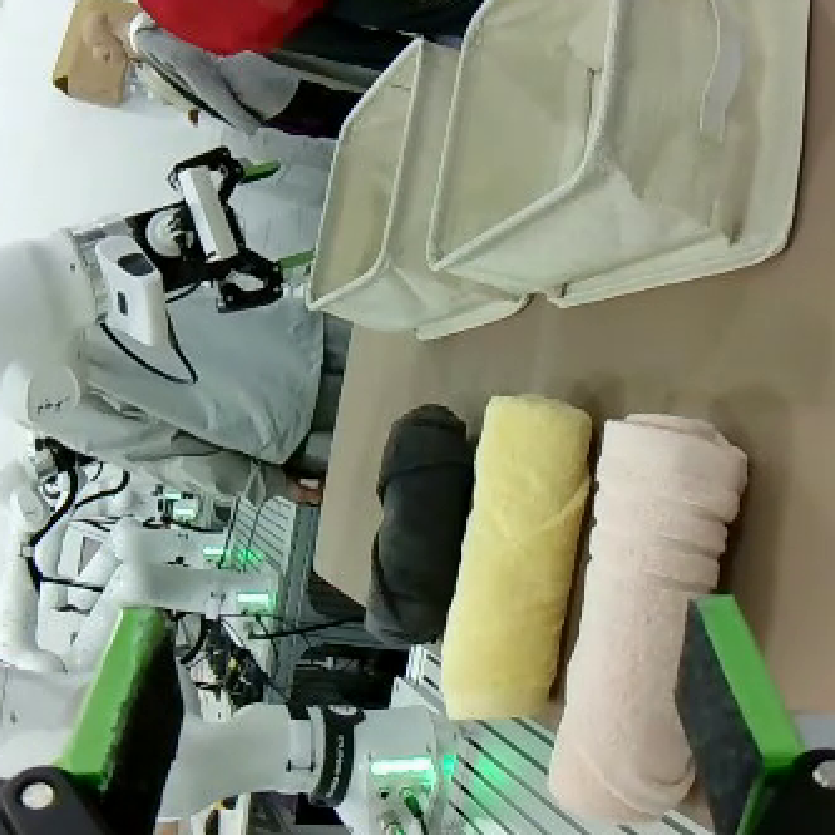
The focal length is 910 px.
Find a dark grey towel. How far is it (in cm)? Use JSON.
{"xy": [425, 480], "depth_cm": 78.1}
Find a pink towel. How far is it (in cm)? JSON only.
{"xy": [670, 480], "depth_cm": 44.8}
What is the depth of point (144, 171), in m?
4.83
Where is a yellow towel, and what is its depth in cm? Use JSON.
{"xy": [520, 557], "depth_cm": 58.8}
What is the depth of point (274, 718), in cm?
104.3
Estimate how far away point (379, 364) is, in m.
1.16
